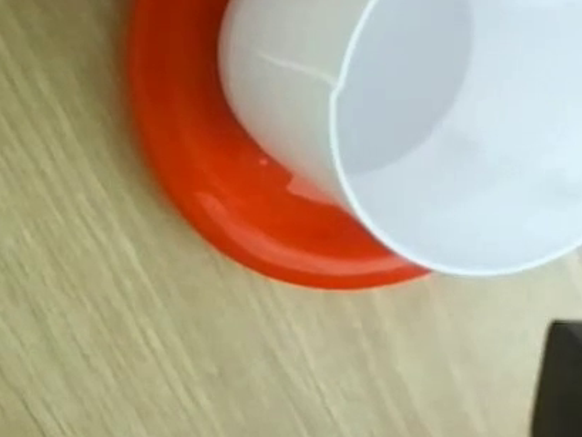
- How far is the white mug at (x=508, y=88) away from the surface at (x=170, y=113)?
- From the white mug at (x=508, y=88) to the surface at (x=170, y=113) it is 81 mm.
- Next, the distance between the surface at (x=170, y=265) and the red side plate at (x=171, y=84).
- The surface at (x=170, y=265) and the red side plate at (x=171, y=84) are 54 mm apart.
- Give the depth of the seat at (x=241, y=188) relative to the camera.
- I can't see the seat here.
